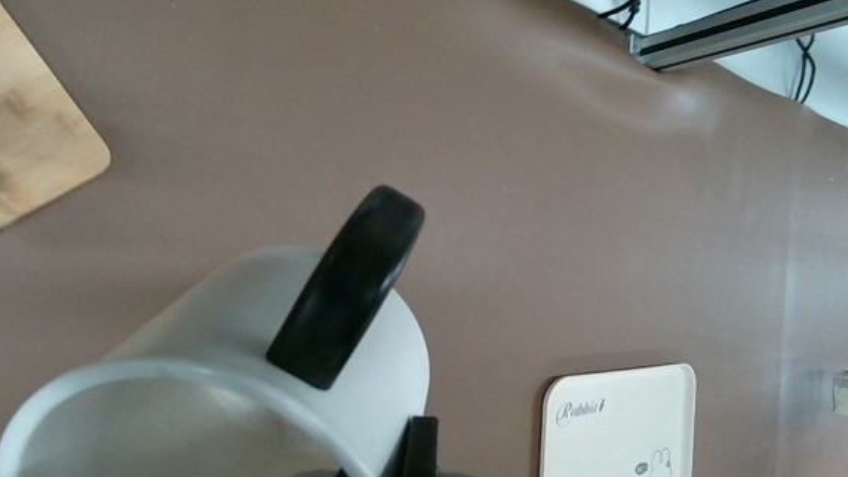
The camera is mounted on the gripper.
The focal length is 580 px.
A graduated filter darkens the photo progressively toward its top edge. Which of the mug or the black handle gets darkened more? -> the black handle
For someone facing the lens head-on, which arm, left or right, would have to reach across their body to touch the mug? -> left
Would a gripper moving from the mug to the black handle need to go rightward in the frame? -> yes
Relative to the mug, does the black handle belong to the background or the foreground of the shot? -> the foreground
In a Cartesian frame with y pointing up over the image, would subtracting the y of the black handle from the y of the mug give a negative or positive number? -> negative
